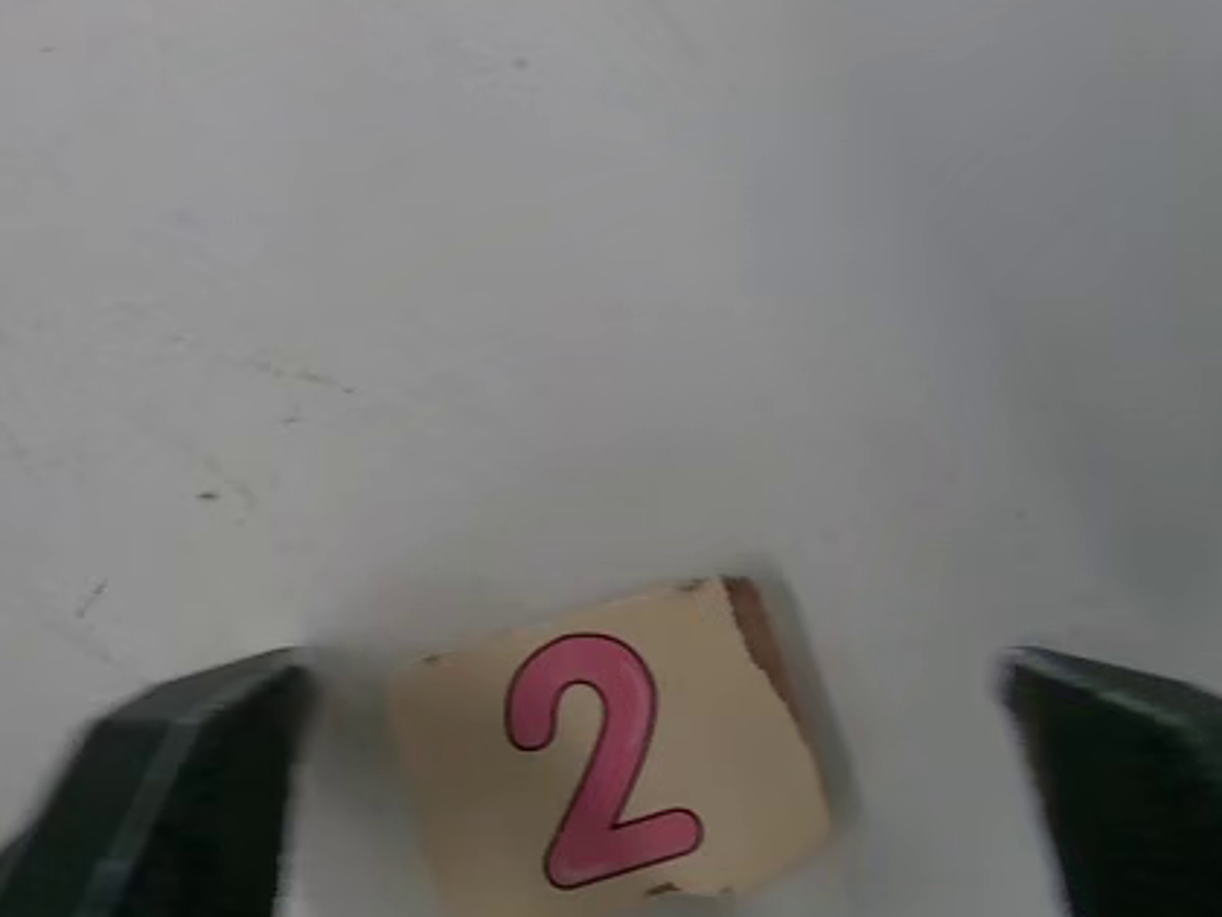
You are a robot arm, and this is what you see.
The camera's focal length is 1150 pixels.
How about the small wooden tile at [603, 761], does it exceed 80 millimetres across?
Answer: Nope.
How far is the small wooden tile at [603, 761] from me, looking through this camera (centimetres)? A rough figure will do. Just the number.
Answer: 10
